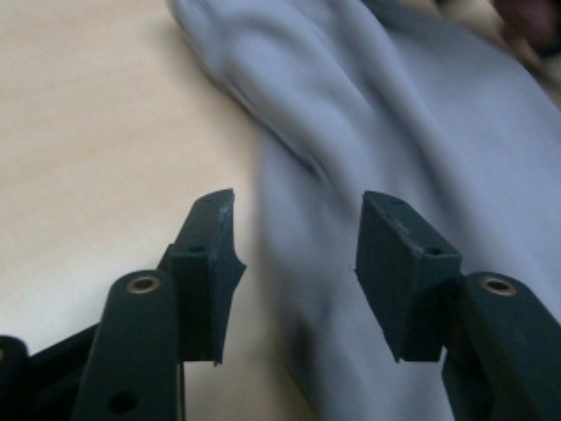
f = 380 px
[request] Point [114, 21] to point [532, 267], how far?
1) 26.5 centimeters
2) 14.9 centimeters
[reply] 1)
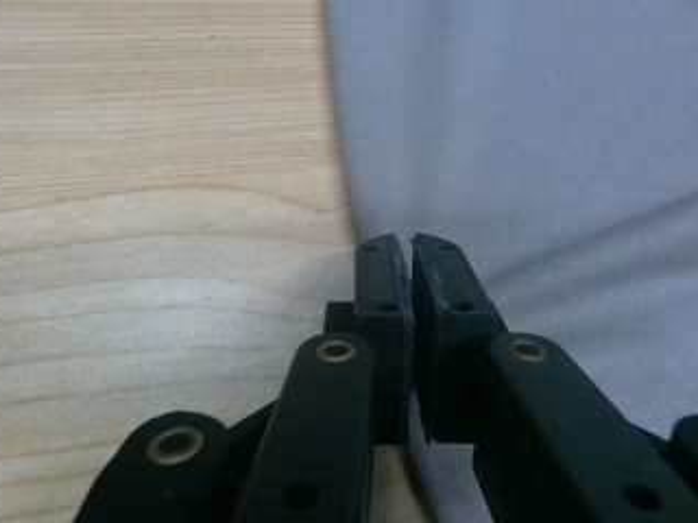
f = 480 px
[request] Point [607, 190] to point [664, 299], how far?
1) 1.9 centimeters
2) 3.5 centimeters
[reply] 2)
